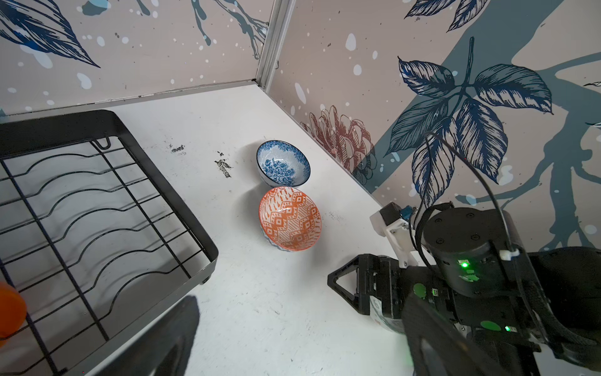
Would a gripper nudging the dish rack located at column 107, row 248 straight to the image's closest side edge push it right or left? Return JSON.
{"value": "left"}

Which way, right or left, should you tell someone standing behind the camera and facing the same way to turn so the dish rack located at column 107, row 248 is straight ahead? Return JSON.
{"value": "left"}

